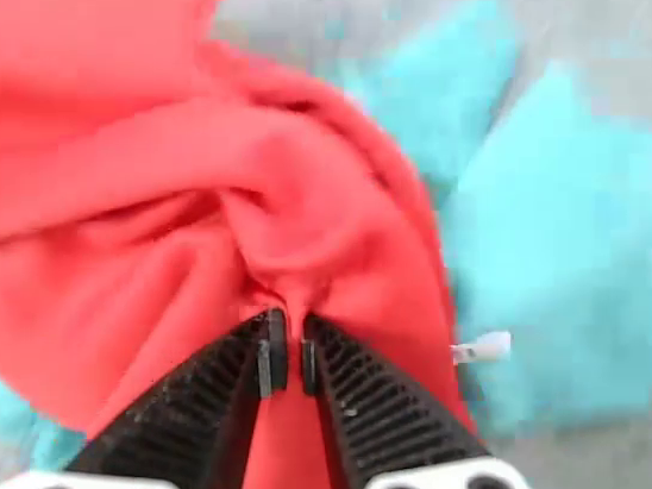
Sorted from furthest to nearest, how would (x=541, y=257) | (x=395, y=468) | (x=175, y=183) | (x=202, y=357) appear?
(x=541, y=257), (x=175, y=183), (x=202, y=357), (x=395, y=468)

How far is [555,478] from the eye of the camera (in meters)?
0.195

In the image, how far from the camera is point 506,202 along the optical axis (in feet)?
0.589

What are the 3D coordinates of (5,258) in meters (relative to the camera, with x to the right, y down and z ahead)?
(-0.091, 0.004, 0.152)

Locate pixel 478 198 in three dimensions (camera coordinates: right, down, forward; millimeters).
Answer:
(51, -15, 180)

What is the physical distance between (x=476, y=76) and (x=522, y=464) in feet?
0.441

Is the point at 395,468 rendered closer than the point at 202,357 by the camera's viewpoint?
Yes

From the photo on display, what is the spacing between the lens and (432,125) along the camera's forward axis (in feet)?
0.588

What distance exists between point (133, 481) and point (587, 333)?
0.516 ft

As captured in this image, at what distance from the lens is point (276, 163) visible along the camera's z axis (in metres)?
0.141

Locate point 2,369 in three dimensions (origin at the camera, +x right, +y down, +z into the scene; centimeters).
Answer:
(-9.2, 3.6, 15.4)

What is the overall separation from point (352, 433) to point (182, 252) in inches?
3.10

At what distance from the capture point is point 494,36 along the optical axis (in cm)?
18.0

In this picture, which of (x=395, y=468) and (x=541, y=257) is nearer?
(x=395, y=468)

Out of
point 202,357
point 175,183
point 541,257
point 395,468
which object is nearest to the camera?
point 395,468

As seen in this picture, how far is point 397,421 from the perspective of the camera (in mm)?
92

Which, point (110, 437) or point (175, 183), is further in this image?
point (175, 183)

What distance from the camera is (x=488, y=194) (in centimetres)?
18.0

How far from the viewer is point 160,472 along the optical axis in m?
0.082

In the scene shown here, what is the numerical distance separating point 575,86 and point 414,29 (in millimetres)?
57

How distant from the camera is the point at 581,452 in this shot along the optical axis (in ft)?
0.640

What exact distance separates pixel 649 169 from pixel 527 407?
8.9cm

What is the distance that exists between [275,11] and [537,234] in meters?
0.114
